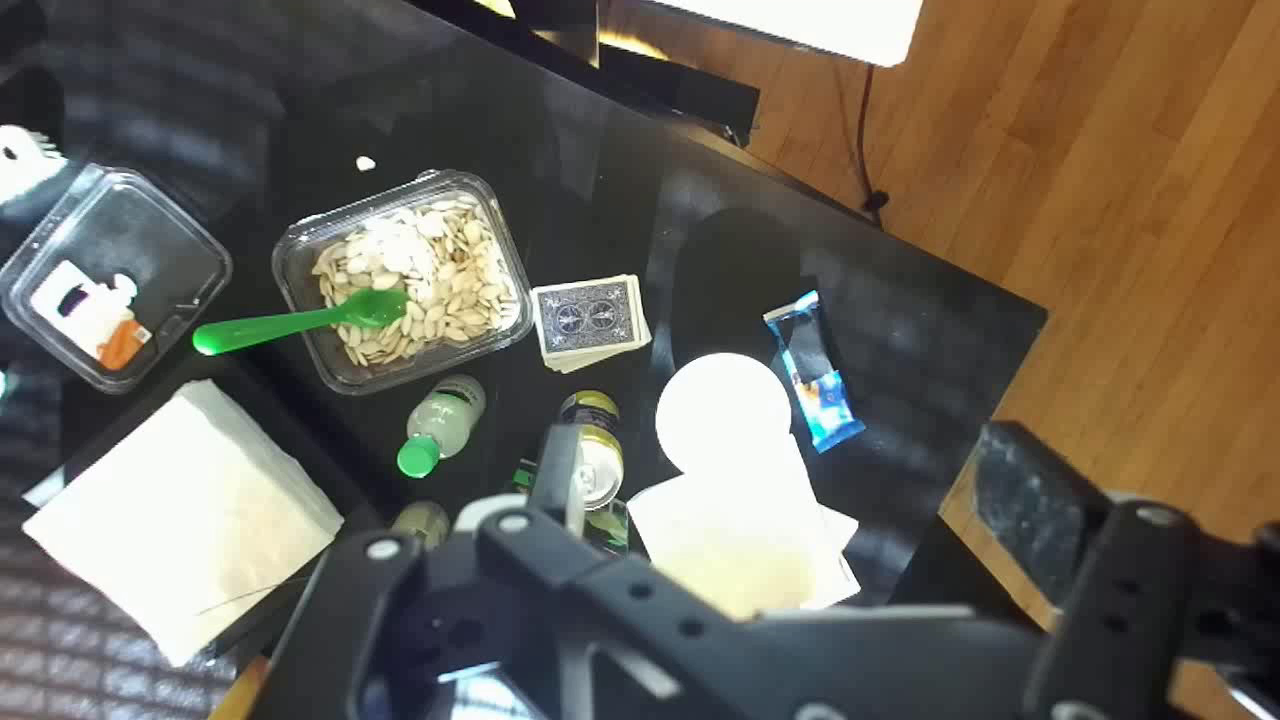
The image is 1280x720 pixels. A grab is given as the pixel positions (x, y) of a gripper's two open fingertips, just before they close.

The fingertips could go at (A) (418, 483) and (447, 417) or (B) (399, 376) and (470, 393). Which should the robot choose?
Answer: A

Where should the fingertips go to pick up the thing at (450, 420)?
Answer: [[382, 420], [474, 450]]

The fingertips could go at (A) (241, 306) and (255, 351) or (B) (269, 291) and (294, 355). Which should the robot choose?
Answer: A

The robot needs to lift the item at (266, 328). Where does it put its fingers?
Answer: [[238, 301], [252, 358]]

